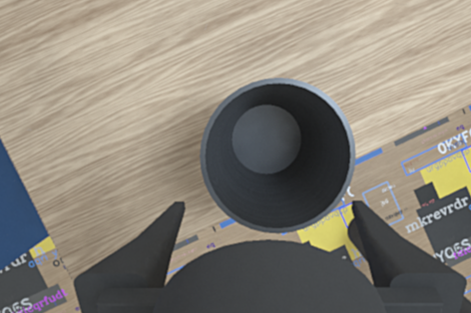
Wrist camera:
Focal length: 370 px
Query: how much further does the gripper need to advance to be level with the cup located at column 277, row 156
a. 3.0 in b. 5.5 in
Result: b.
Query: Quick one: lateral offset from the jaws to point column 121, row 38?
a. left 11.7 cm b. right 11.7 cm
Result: a.
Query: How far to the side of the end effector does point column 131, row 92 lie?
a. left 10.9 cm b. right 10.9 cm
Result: a.
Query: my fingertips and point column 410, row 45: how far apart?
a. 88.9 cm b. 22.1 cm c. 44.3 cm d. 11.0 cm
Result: b.
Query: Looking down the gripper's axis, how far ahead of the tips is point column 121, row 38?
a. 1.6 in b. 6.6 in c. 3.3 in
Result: b.
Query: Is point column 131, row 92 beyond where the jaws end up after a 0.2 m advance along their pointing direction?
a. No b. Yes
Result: a.
